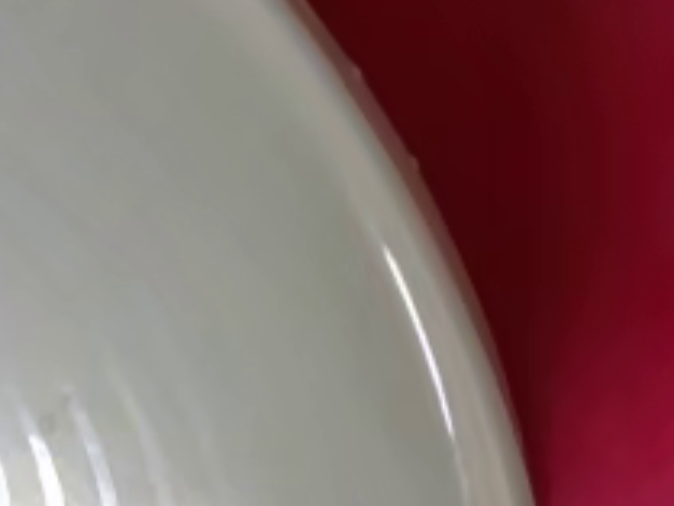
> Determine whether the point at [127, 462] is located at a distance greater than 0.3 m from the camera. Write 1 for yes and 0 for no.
0
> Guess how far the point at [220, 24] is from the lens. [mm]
101 mm.
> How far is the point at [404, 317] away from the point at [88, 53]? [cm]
Roughly 4.0 cm.
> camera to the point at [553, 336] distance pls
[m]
The camera is 0.098 m from the point at [553, 336].
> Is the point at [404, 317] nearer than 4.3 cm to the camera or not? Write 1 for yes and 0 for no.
0
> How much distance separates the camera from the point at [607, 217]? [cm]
It's roughly 9.2 cm from the lens.
